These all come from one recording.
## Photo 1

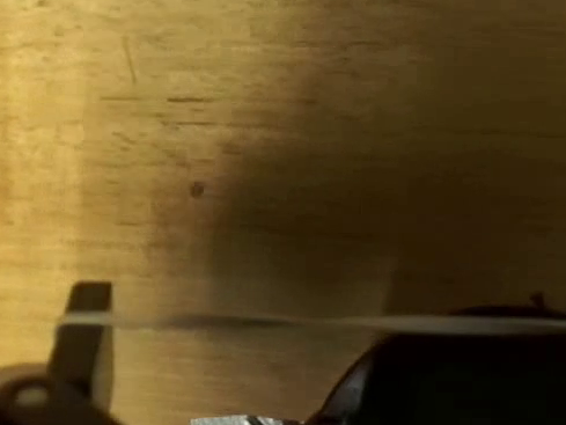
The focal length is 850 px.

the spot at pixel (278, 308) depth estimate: 23.4 cm
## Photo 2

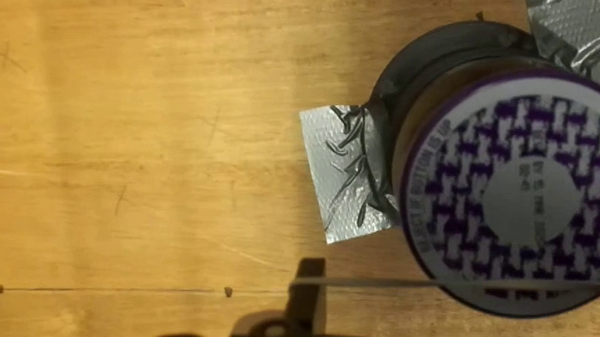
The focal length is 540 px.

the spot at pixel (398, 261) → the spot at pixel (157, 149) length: 14.0 cm
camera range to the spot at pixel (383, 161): 26.5 cm
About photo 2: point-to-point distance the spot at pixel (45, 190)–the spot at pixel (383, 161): 18.7 cm
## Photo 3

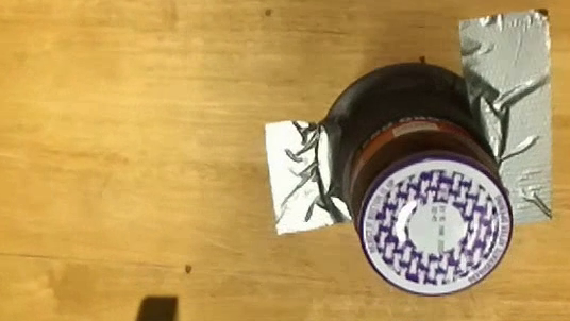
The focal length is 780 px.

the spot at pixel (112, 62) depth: 47.0 cm
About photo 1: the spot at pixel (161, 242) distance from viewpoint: 23.2 cm
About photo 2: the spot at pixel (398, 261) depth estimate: 28.1 cm
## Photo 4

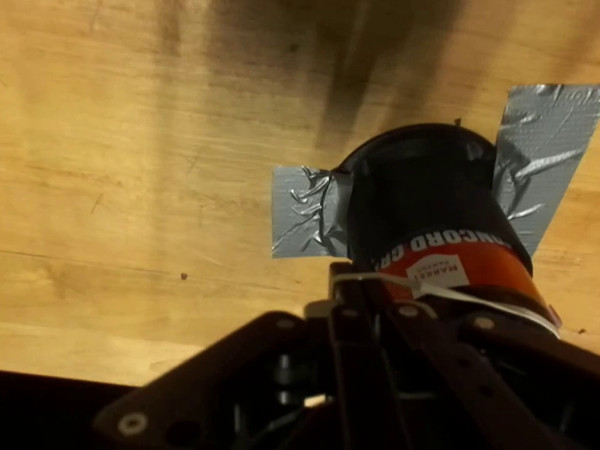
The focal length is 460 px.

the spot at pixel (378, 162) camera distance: 24.1 cm
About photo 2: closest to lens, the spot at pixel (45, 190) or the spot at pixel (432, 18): the spot at pixel (432, 18)
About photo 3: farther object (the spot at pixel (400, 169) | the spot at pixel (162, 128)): the spot at pixel (162, 128)
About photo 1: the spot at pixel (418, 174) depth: 22.4 cm
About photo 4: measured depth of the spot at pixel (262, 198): 27.2 cm
